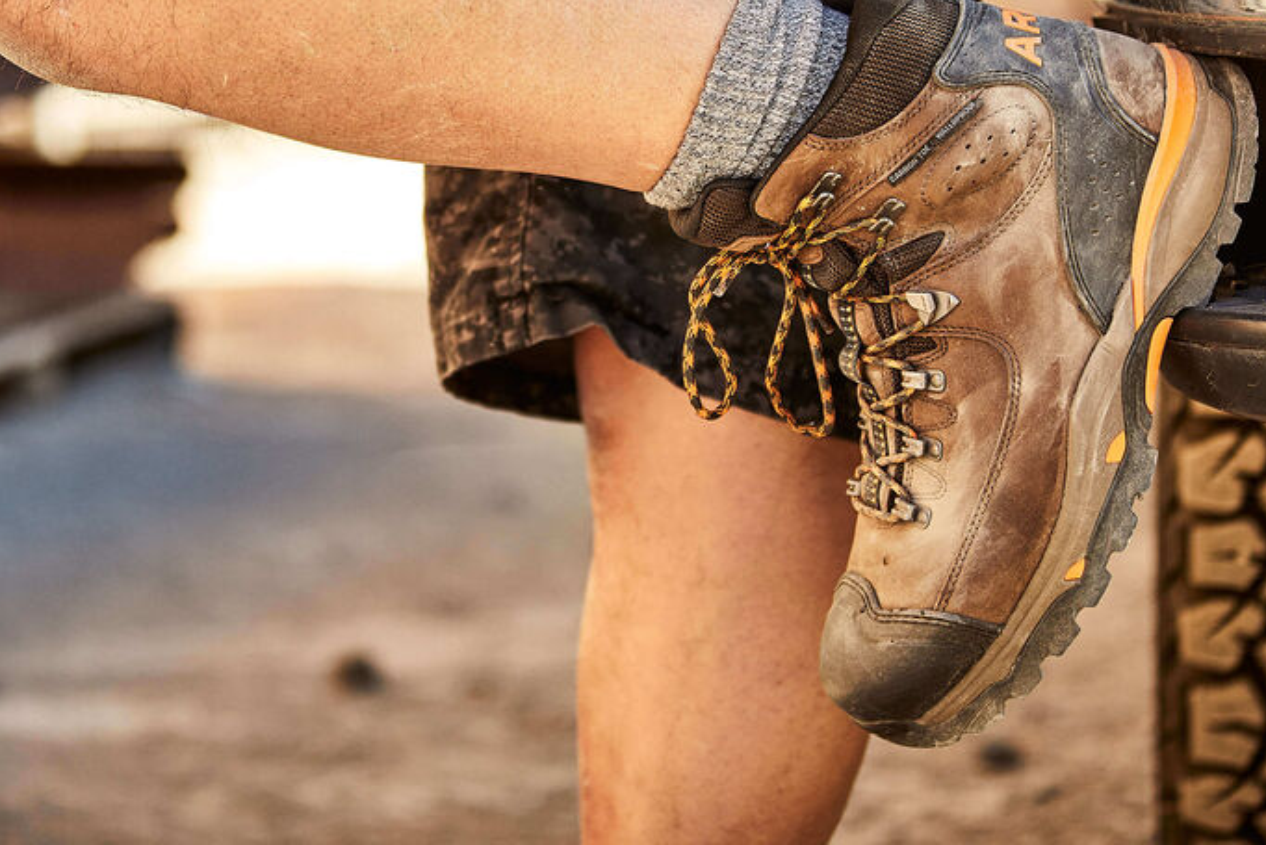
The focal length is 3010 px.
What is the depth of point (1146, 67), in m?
1.261
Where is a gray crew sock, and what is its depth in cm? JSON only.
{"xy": [756, 90], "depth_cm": 122.5}
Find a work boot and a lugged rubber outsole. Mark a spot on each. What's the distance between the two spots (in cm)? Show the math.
Work boot: at (981, 320), depth ≈ 124.9 cm
Lugged rubber outsole: at (1136, 441), depth ≈ 127.3 cm
Difference across the image ≈ 8.7 cm
Depth difference = 127.3 - 124.9 = 2.4 cm
Straight-line distance = sqrt(difference across the image^2 + depth difference^2) = sqrt(8.7^2 + 2.4^2) = 9.0 cm
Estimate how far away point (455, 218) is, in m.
1.456
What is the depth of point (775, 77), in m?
1.228
